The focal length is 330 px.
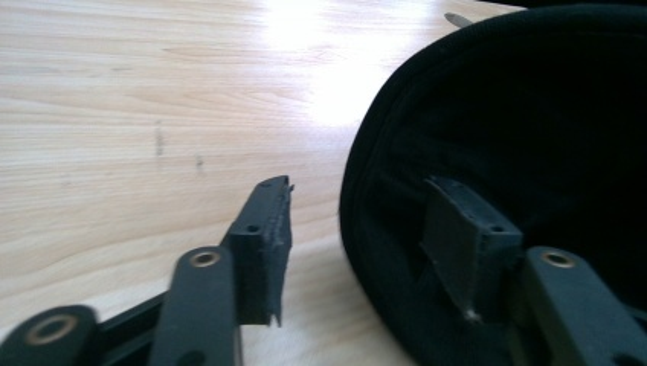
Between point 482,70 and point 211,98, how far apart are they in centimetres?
18.3

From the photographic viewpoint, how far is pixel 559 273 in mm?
60

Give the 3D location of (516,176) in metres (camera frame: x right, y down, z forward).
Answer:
(0.071, -0.002, 0.120)

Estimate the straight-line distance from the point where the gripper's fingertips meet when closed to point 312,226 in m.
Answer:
0.073

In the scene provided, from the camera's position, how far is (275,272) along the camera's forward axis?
0.260 ft

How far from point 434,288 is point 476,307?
0.060 meters

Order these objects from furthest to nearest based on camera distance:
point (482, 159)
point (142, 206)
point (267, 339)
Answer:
1. point (142, 206)
2. point (267, 339)
3. point (482, 159)

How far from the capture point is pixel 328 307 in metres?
0.155

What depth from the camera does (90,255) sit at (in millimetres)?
142

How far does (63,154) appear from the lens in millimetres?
169

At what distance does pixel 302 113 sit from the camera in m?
0.240

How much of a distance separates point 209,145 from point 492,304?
0.558ft

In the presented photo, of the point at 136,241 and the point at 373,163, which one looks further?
the point at 136,241

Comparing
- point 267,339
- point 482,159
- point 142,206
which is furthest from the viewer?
point 142,206

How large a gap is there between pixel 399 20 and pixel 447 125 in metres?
0.348

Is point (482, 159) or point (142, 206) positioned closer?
point (482, 159)

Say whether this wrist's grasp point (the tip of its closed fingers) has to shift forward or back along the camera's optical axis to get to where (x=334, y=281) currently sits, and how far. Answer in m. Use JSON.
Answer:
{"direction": "forward", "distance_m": 0.052}

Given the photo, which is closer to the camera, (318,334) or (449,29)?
(318,334)

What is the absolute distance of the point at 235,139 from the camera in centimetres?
20.7

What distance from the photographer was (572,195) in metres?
0.131

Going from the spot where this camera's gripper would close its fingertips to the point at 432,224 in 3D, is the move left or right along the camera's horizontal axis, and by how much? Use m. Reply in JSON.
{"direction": "right", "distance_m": 0.022}

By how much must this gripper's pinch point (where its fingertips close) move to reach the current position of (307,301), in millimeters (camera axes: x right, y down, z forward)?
(-18, 49, 42)

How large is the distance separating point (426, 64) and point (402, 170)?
4.0 cm

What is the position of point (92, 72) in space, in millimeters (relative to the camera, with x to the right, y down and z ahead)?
(-148, -71, 211)

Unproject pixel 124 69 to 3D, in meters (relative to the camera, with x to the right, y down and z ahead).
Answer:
(-0.133, -0.076, 0.220)

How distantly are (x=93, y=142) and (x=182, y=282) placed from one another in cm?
16.0

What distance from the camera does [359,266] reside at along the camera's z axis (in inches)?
4.84
